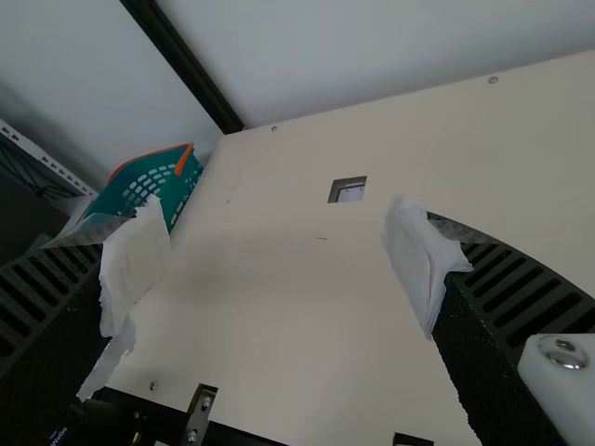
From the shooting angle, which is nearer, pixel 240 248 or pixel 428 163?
pixel 428 163

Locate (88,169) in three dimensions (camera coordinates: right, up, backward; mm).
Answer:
(-792, 201, -1369)

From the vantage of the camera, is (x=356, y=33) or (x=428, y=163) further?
(x=356, y=33)

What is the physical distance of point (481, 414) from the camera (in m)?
0.073

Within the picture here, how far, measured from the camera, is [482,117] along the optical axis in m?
0.556

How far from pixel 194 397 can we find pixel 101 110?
2.941ft

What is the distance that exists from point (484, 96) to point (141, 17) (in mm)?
653

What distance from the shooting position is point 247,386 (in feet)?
1.581

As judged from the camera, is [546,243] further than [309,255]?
No

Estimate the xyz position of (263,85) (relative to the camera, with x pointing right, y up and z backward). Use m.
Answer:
(-0.077, 0.307, -0.816)

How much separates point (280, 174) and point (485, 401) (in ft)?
2.166

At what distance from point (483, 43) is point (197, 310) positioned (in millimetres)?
658

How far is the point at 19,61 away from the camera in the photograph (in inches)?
38.38

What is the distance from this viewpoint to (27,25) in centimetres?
86.0

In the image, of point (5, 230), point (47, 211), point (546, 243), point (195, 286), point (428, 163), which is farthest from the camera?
point (47, 211)

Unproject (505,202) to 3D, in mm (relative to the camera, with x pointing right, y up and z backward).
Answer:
(263, 26, -459)

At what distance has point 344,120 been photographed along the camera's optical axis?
718mm

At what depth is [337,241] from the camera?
1.810 ft

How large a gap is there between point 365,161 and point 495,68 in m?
0.283

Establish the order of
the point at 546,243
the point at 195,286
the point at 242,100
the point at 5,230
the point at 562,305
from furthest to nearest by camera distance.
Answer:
the point at 5,230 → the point at 242,100 → the point at 195,286 → the point at 546,243 → the point at 562,305

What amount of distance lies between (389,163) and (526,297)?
21.39 inches

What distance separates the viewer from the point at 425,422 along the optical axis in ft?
1.195

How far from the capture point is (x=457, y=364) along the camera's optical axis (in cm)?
8.2
